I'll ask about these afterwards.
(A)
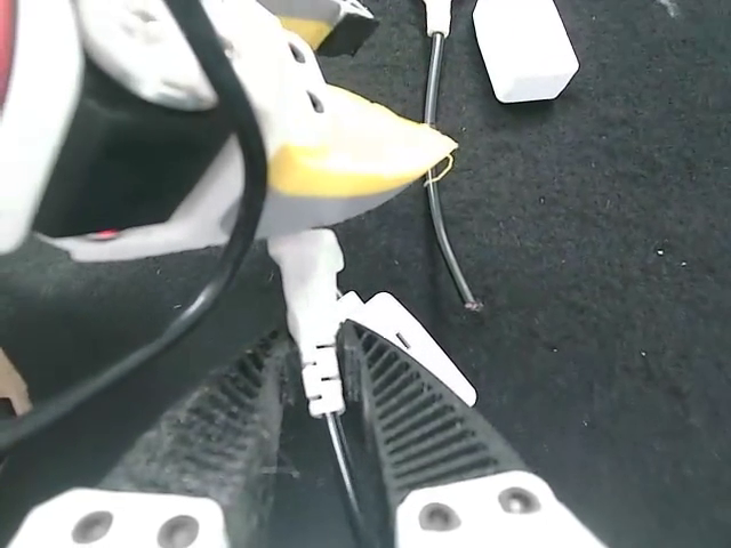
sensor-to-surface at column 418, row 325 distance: 17.8 centimetres
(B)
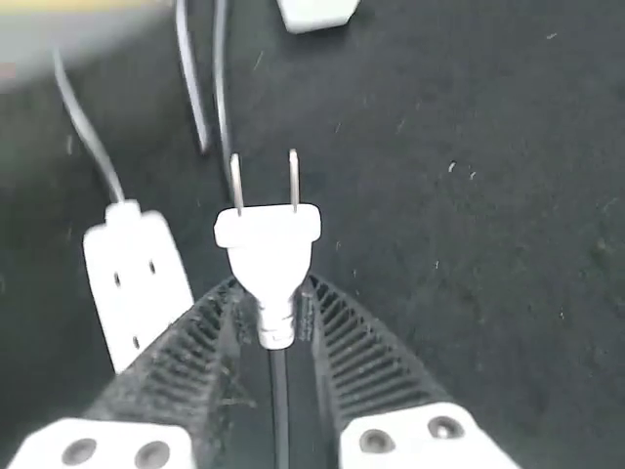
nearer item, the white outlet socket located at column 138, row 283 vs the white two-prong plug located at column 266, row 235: The white two-prong plug
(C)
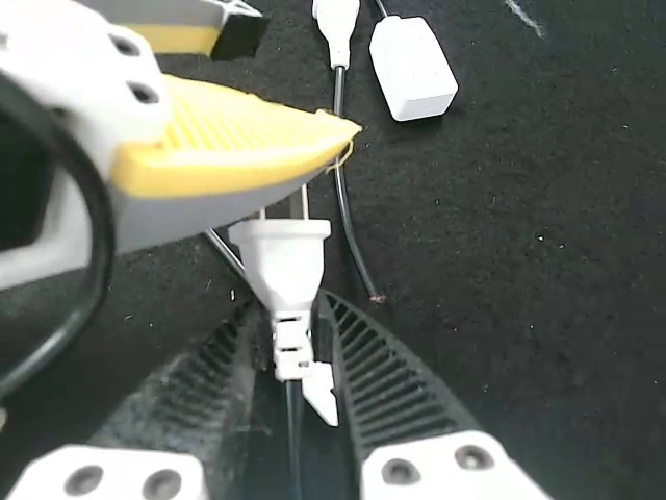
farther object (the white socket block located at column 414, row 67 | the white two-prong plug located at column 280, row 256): The white socket block
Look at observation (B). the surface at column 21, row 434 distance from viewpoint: 15.7 centimetres
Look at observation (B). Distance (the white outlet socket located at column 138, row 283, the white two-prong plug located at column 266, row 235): 6.7 centimetres
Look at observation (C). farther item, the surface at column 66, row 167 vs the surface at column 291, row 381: The surface at column 291, row 381
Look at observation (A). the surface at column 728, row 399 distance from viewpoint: 20.4 centimetres
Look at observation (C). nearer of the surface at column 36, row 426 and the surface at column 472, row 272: The surface at column 36, row 426
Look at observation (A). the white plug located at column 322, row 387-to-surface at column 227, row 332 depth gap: 6.0 centimetres
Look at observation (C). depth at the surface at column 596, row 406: 21.2 centimetres
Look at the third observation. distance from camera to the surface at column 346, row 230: 21.6 centimetres
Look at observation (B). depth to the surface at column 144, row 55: 18.1 centimetres
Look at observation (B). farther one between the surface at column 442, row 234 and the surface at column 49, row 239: The surface at column 442, row 234
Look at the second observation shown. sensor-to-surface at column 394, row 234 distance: 19.0 centimetres
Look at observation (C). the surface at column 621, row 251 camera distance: 23.6 centimetres
